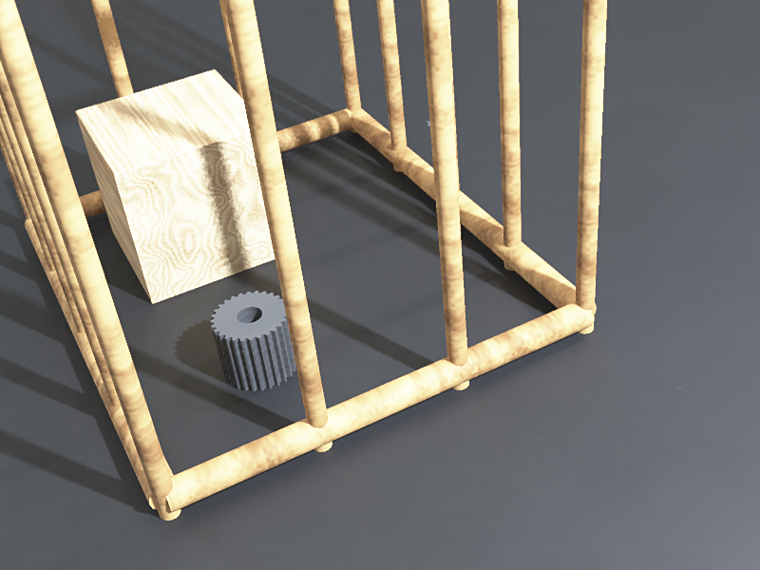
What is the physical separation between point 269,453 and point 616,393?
0.376ft

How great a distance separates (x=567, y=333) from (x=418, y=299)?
0.06 meters

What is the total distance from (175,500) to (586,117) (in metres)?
0.17

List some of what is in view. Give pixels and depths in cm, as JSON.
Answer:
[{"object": "block", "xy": [180, 182], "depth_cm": 37.3}]

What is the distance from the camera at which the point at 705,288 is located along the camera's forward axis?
37.0 centimetres

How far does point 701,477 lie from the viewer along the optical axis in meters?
0.30

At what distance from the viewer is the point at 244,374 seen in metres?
0.35

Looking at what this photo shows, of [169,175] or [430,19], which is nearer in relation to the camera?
[430,19]

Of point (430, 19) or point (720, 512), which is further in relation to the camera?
point (720, 512)

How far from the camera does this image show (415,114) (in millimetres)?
498

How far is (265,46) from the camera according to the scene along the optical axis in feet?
1.91

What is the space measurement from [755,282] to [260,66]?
21.5 cm

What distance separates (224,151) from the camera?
37.5 cm

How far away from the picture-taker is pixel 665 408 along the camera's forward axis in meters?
0.33

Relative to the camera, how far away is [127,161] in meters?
0.37

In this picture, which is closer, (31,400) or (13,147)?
(13,147)

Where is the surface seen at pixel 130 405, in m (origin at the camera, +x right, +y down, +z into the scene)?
(-0.069, 0.033, 0.278)

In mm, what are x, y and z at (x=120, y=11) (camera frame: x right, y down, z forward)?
(-166, -174, 646)
